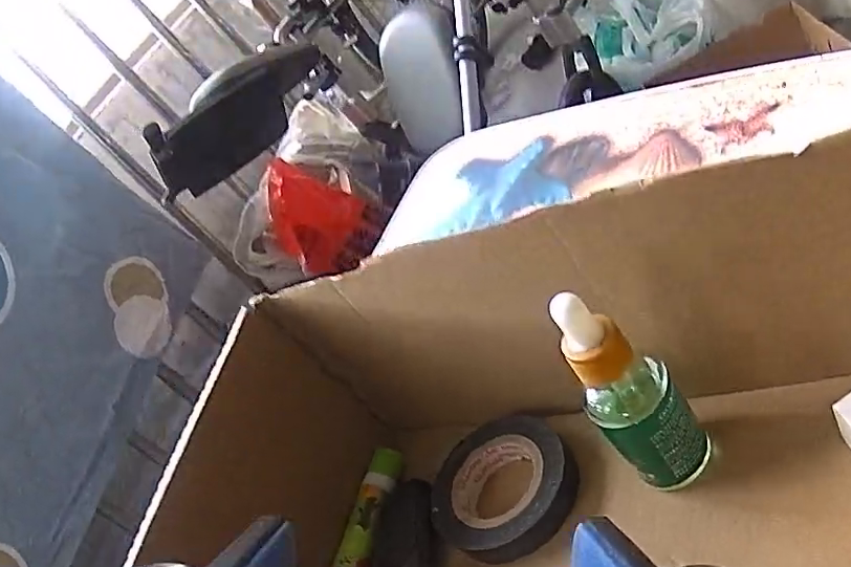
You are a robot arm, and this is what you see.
Would moving the green tube a bit to the right, as the camera sees it, bring it sideways closer to the green dropper bottle near (640, 408)?
A) no
B) yes
Answer: B
Suppose the black tape roll stays put and the green dropper bottle near (640, 408) is blown away from it. Would the green dropper bottle near (640, 408) drift to the right in the photo?
A) no
B) yes
Answer: B
For the quickest grab of the open cardboard box near (787, 203), should the gripper parked at the right or left edge of the picture be used?
A) right
B) left
Answer: A
Tearing strips off a print of this image starting at its top, which of the green dropper bottle near (640, 408) or the green tube is torn away first?
A) the green dropper bottle
B) the green tube
Answer: A
Sweeping your eyes across the image from left to right, which do you reach first, the green tube or the black tape roll?
A) the green tube
B) the black tape roll
Answer: A
If the robot grabbed at the view's centre and missed the open cardboard box near (787, 203), which way should the next attempt move, right or left?
A) right
B) left
Answer: A
